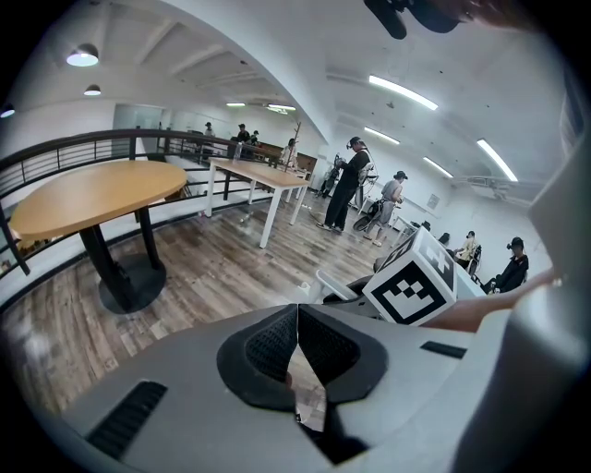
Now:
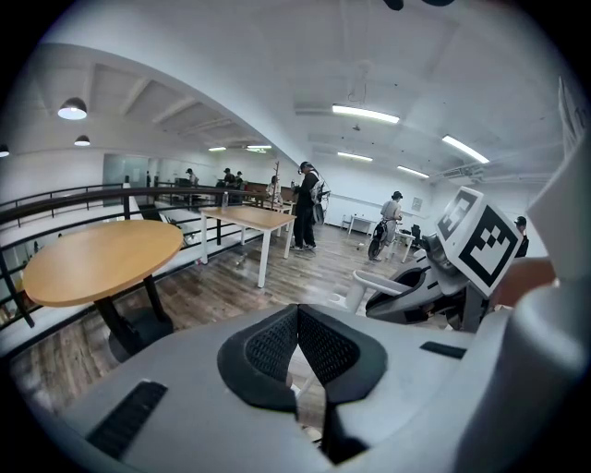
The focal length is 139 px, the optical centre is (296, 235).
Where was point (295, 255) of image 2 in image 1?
[301, 223]
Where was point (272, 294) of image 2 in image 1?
[273, 256]
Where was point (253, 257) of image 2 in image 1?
[258, 217]
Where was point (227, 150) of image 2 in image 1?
[246, 106]
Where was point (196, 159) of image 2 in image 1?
[212, 113]
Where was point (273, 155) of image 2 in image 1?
[295, 118]
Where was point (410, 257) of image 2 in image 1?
hidden
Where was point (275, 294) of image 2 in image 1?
[276, 257]
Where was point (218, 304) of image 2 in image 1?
[216, 258]
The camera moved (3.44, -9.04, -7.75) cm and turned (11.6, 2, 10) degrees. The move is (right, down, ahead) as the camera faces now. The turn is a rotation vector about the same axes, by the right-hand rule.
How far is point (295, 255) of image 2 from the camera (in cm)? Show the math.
Match in image 1: (301, 223)
Lens distortion: small
With the camera's turn undone = (301, 223) rotated by (-11.6, -2, -10) degrees = (296, 251)
Parallax in y = 251 - 255 = -4 px, too small to triangulate
Depth ~ 257.2 cm
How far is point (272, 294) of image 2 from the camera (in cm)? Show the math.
Match in image 1: (273, 256)
Lens distortion: small
With the camera's turn undone = (273, 256) rotated by (-11.6, -2, -10) degrees = (273, 291)
Parallax in y = 291 - 294 = -3 px, too small to triangulate
Depth ~ 147.6 cm
